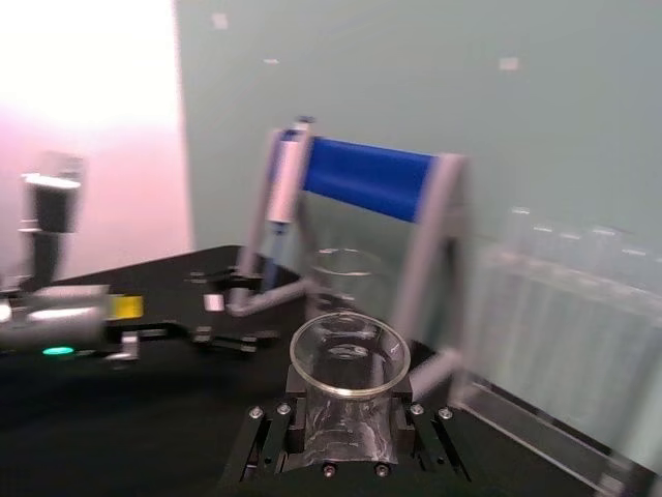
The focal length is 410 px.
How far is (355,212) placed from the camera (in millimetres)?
621

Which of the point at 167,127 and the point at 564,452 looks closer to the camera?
the point at 564,452

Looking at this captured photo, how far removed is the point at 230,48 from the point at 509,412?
0.759m

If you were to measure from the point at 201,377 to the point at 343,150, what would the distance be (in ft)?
1.027

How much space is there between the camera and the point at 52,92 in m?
0.818

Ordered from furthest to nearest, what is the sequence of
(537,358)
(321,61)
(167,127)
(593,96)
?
(167,127) → (321,61) → (537,358) → (593,96)

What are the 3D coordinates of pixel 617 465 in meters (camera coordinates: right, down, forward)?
(0.273, 0.205, 0.383)

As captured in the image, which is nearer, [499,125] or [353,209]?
[499,125]

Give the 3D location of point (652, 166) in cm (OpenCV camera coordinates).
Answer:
(27.0, -6.9, 33.7)

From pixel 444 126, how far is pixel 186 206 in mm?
785

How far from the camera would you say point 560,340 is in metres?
0.418

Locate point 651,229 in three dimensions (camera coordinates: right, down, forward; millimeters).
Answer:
(276, -17, 346)

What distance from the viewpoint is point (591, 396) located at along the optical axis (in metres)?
0.408

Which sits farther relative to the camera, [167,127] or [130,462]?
[167,127]

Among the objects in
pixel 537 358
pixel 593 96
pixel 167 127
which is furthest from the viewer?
pixel 167 127

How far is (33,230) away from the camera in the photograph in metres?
0.264

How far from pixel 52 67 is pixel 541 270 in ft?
3.095

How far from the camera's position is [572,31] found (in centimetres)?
35.9

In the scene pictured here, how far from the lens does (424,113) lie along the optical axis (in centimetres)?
49.1

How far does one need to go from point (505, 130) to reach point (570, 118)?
6.3 centimetres

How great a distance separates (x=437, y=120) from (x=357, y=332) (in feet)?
1.260

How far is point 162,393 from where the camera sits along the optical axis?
1.458 ft

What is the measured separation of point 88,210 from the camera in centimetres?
93.2
